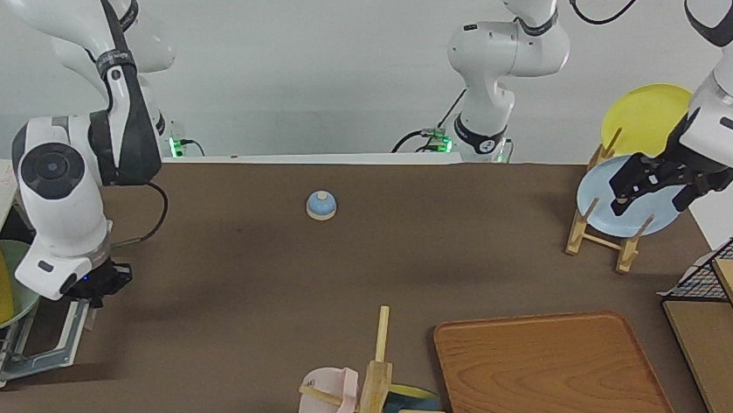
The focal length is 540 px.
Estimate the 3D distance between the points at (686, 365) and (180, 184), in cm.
105.9
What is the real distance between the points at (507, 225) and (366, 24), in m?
0.84
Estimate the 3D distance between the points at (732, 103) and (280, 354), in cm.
71.7
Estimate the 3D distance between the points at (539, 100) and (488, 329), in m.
1.24
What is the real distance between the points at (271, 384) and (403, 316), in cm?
27.9
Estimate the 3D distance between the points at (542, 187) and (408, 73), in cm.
75.2
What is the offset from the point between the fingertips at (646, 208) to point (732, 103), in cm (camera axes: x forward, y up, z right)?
-19.6, 8.7, -3.3
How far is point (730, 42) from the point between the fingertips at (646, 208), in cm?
25.2
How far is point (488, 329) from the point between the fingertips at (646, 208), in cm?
33.8
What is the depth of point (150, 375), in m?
0.94
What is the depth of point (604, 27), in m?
1.67
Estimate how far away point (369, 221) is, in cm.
115.0
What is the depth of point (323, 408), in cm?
69.4
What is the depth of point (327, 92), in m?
1.83
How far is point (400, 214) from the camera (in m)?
1.17
